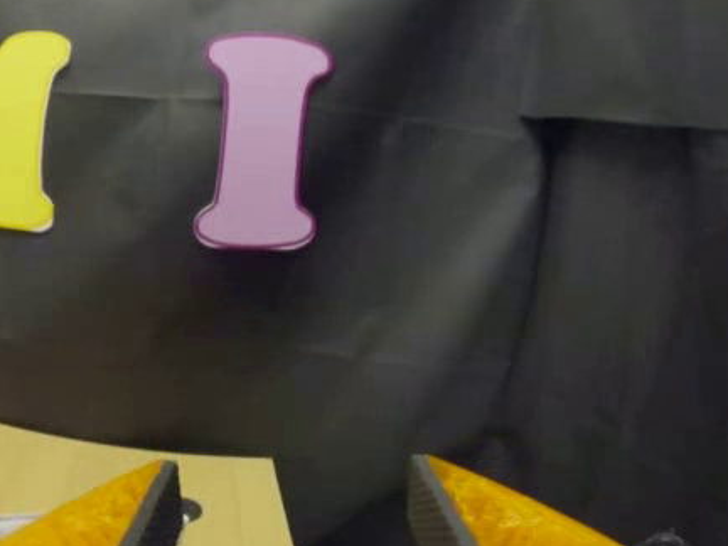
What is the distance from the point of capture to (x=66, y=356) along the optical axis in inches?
28.91

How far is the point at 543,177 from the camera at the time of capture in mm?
883

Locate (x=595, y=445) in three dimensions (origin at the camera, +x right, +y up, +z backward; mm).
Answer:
(359, -292, -753)

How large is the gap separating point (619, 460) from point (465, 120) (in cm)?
62.4

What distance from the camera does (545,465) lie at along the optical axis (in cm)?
82.5

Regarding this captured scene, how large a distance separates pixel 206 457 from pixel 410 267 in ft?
1.550

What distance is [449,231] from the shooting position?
847 millimetres

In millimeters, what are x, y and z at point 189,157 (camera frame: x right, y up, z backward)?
(-235, 181, -715)

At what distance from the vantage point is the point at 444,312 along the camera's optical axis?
0.859 metres

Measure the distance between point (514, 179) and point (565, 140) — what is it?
0.396ft

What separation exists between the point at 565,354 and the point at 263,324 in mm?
473

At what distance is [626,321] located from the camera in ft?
2.434

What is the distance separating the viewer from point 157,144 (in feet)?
2.301

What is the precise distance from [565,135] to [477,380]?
0.487m

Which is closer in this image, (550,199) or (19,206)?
(19,206)

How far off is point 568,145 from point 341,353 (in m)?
0.529

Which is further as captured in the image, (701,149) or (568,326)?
(568,326)

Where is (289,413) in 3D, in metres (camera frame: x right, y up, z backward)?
(-0.112, -0.249, -0.835)

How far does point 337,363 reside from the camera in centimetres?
83.8

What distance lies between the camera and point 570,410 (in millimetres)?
805
